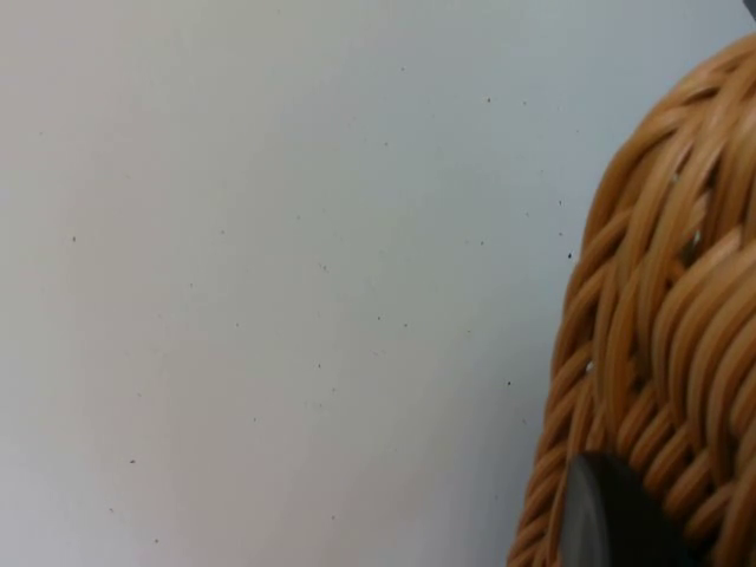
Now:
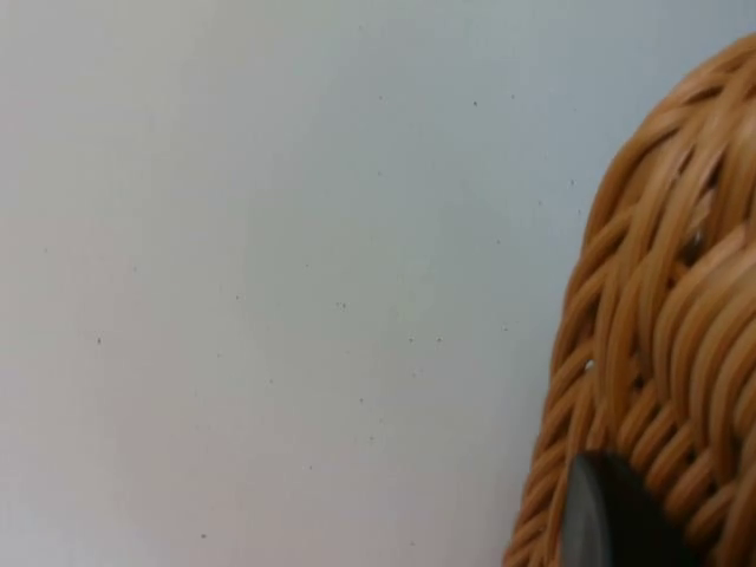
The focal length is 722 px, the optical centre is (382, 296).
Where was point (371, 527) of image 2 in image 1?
[292, 496]
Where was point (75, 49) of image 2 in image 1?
out of view
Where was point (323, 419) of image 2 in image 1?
[274, 378]
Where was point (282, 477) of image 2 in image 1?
[220, 424]
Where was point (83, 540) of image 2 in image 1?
[5, 433]
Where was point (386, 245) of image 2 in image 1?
[378, 225]
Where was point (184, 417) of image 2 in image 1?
[140, 337]
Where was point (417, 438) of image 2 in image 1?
[358, 421]
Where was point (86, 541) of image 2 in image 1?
[8, 435]
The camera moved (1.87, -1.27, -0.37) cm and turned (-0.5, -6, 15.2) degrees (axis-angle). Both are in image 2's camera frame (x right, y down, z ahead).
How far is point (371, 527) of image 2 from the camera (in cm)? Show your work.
Same point in image 1: (292, 496)
Lens distortion: small
With the camera's turn undone = (292, 496) rotated by (0.5, 6, -15.2) degrees = (422, 495)
Parallax in x = 422 − 371 = 51 px
Pixels from centre = 422 − 382 = 40 px
Depth = (focal length × move right − pixels from centre × move ahead) ÷ parallax = (722 × 1.87 − 40 × (-0.37)) ÷ 51 = (1350.14 − (-14.8)) ÷ 51 = 1364.94 ÷ 51 = 26.8 cm
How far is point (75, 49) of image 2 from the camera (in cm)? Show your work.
Same point in image 1: out of view, so can't triangulate
Estimated depth ≈ 23.4 cm
